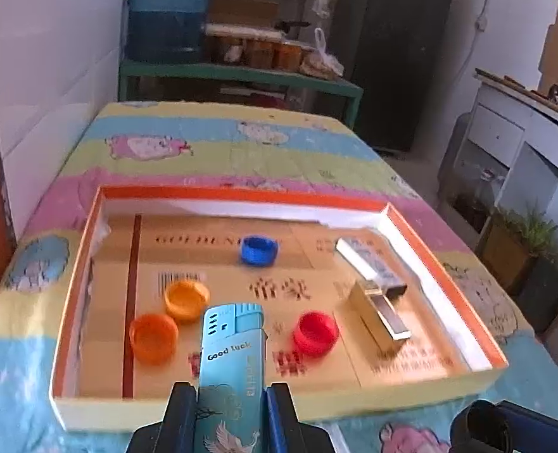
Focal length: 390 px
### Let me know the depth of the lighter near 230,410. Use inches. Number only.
4.3

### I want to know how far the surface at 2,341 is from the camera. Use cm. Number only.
20.2

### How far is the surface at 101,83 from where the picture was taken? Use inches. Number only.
29.9

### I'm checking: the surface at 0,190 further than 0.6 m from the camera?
Nope

